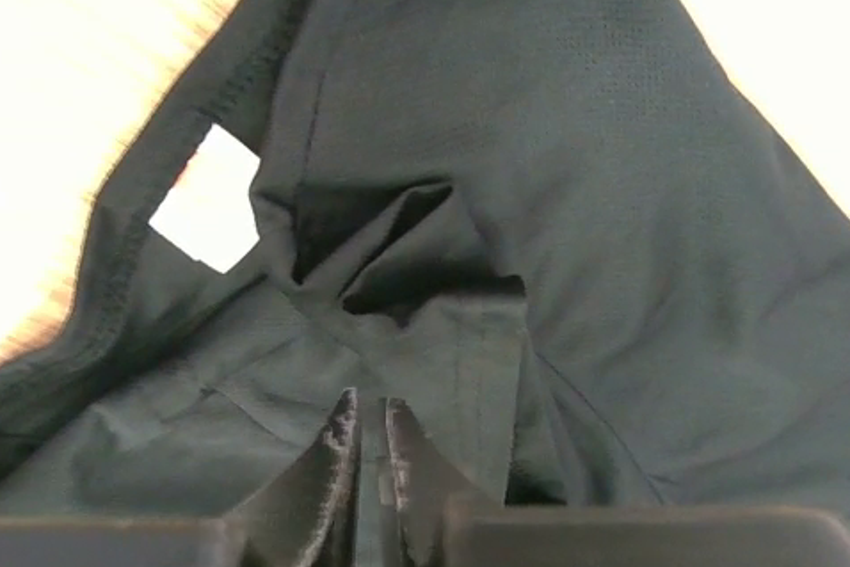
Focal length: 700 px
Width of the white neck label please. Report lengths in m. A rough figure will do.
About 0.02 meters across.
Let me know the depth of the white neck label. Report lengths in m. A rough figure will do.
Roughly 0.17 meters from the viewpoint.
